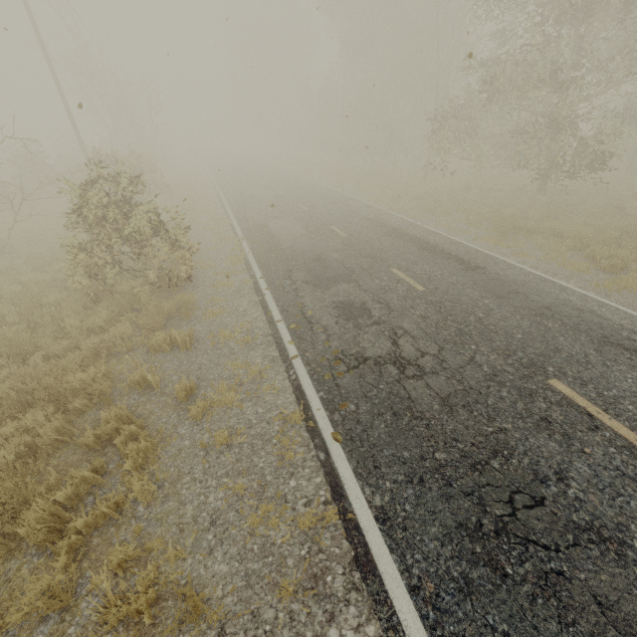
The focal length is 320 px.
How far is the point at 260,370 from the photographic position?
596 centimetres

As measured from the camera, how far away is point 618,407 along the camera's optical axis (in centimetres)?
455

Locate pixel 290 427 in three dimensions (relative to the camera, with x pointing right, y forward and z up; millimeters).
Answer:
(-428, 4801, -1643)

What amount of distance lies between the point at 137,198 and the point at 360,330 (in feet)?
45.4

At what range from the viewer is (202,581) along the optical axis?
324 centimetres

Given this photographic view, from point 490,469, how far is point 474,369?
73.0 inches

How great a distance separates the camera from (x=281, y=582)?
10.2ft

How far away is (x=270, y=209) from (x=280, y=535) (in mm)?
15309

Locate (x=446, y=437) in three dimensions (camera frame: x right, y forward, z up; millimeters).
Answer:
(1725, 4297, -1605)

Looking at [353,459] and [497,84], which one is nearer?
[353,459]

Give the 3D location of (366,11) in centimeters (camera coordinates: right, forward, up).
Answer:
(344, 2272, 2190)

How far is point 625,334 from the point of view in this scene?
611 cm

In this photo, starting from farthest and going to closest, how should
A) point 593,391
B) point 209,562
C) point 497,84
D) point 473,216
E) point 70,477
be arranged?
point 473,216
point 497,84
point 593,391
point 70,477
point 209,562

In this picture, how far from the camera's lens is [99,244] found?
8.35 meters

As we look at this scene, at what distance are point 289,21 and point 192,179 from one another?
27.1m

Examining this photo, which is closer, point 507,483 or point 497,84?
point 507,483

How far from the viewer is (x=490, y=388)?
4.98 metres

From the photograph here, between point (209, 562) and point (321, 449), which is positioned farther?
point (321, 449)

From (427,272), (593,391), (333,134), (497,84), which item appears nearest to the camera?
(593,391)

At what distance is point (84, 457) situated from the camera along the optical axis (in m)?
4.58

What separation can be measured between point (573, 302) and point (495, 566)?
257 inches

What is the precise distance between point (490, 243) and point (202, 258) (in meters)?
10.3
